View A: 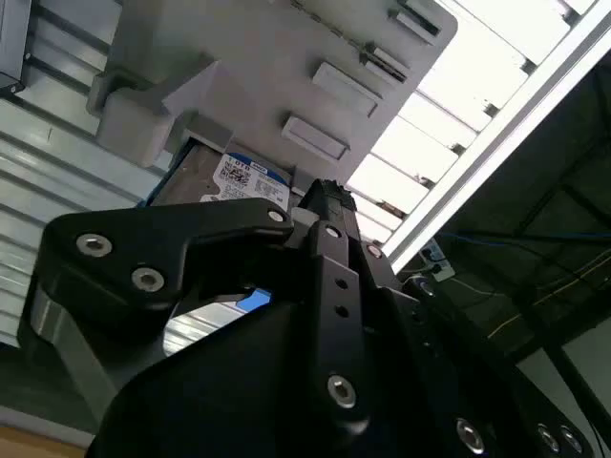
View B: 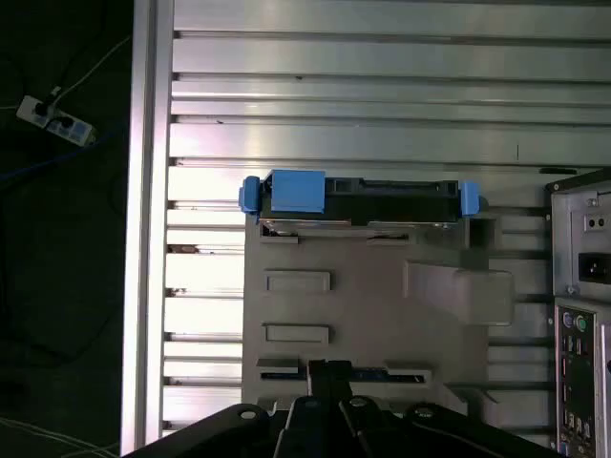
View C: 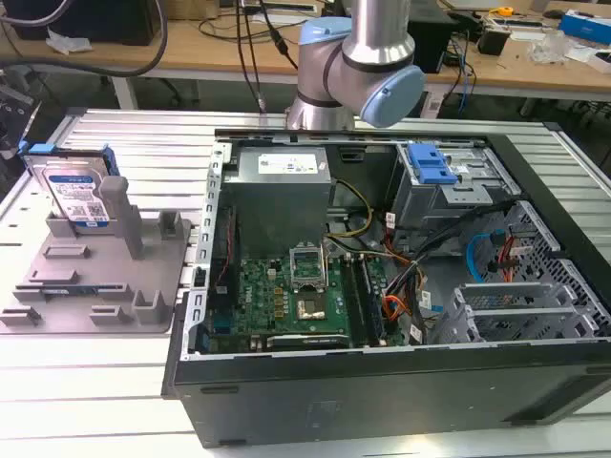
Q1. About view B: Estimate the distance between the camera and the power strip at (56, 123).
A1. 45.9 inches

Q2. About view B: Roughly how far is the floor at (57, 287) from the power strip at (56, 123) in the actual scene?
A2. 20.1 inches

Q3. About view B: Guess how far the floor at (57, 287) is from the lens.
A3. 46.2 inches

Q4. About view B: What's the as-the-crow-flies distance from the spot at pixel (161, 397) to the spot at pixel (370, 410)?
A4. 11.5 inches

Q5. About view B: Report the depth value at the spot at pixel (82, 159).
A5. 46.8 inches

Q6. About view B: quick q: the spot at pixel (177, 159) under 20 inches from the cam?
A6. yes

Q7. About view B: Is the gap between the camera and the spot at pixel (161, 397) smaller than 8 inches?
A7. no

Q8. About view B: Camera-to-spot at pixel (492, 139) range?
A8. 13.7 inches

